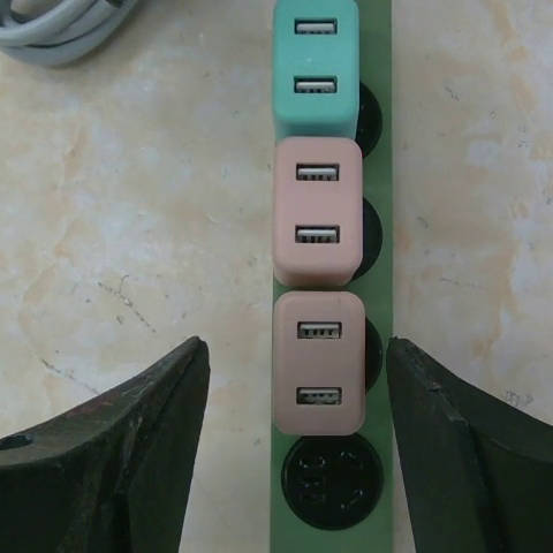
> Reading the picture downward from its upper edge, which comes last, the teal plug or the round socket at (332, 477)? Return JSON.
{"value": "the round socket"}
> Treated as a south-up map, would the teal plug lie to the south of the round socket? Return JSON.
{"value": "yes"}
